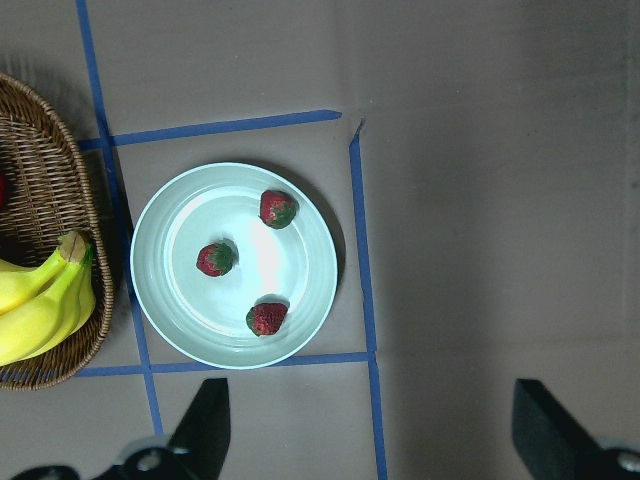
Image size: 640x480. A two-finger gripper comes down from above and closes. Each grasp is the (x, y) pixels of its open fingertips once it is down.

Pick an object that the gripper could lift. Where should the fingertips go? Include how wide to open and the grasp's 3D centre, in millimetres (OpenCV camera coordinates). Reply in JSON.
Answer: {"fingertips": [[202, 235], [236, 278]], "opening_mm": 53, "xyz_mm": [-106, 17, 457]}

